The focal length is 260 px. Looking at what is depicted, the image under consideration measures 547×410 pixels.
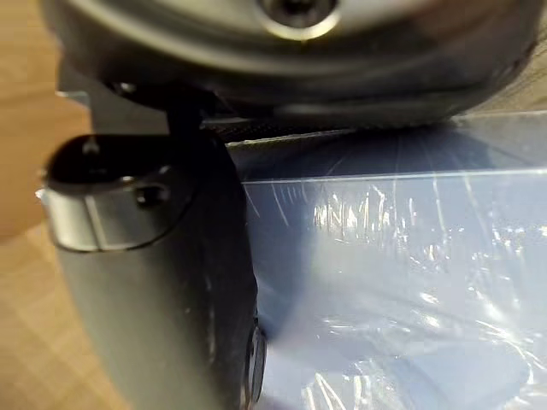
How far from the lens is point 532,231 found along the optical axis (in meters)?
0.065

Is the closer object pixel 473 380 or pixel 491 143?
pixel 491 143

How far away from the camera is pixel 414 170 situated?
0.062 meters

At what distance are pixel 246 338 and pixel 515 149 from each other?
87 mm

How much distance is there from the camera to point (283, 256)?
0.090m

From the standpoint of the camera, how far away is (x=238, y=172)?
7.4cm

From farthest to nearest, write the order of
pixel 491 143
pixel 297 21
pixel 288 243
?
pixel 288 243 → pixel 491 143 → pixel 297 21

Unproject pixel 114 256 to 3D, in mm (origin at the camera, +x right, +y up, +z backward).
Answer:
(-30, -9, -48)

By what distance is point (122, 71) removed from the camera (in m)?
0.048

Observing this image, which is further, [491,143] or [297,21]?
[491,143]

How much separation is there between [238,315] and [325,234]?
3.5 cm

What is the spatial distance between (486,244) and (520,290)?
22 mm

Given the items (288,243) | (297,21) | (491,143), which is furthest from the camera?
(288,243)

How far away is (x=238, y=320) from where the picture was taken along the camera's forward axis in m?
0.071

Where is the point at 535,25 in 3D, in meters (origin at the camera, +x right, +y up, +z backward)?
(0.049, 0.035, -0.047)

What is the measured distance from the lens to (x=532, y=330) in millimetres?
80

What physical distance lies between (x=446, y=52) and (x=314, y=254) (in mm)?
62

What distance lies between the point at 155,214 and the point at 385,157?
0.192 feet

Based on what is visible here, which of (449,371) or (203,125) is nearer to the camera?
(203,125)

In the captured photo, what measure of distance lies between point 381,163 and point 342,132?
0.076 feet

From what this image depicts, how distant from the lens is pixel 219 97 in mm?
51

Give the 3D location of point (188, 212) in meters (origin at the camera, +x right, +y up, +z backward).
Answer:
(-0.017, -0.001, -0.050)

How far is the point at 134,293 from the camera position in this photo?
50 mm
